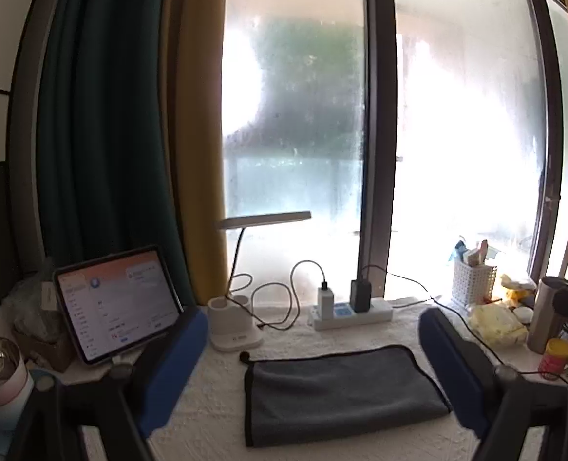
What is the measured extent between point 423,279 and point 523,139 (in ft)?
2.217

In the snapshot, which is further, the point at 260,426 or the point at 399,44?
the point at 399,44

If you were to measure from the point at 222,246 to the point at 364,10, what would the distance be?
764 mm

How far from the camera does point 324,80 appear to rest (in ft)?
2.363

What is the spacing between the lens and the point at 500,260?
2.116 ft

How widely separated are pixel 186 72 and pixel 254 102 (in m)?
0.238

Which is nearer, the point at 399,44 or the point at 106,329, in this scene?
the point at 106,329

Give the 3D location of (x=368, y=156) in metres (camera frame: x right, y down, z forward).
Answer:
(0.224, -0.201, 0.761)

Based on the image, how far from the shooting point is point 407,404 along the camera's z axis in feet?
1.153

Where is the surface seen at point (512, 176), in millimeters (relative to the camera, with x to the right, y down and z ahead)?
(825, -201, 844)

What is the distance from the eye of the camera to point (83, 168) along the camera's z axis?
20.95 inches

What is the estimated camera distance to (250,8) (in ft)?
2.102

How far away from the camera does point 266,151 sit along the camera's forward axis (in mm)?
749

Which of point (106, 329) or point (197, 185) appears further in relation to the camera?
point (197, 185)

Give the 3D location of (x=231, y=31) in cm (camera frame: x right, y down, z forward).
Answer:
(-15.1, -52.0, 65.2)

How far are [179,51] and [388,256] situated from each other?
0.735m

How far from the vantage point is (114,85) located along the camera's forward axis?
0.497 meters

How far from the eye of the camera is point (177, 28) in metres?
0.478

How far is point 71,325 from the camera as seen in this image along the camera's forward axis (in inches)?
16.09

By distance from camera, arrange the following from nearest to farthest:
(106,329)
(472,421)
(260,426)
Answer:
(472,421), (260,426), (106,329)

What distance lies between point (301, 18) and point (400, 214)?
626 mm

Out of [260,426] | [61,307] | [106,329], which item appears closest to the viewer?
[260,426]

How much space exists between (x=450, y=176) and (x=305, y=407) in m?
0.770
